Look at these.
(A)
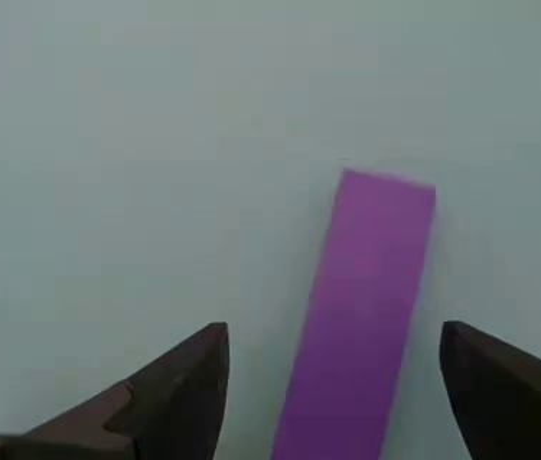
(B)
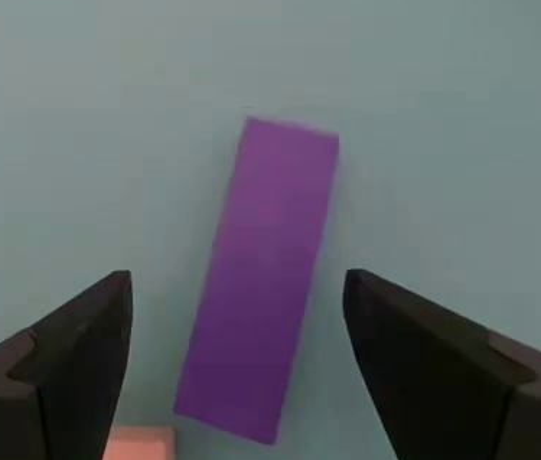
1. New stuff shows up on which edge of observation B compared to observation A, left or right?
Right
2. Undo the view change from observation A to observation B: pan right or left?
Left
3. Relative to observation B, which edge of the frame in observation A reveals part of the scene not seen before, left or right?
Left
